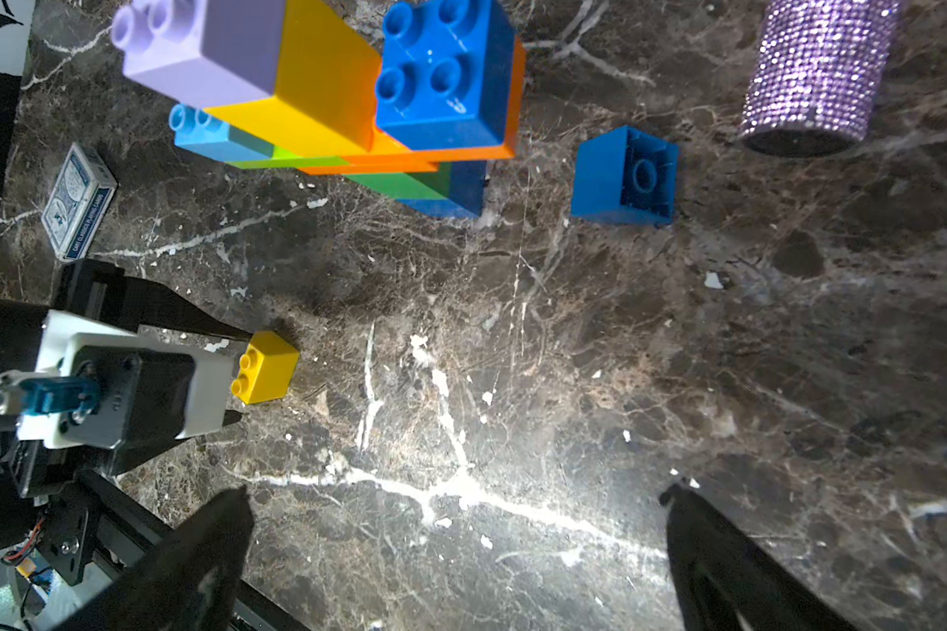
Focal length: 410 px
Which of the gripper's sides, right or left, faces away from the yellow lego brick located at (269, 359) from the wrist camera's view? Right
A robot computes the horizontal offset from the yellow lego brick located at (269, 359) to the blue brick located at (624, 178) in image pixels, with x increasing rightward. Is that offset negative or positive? Positive
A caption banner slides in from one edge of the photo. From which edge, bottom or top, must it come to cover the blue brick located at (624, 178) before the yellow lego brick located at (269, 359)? Top
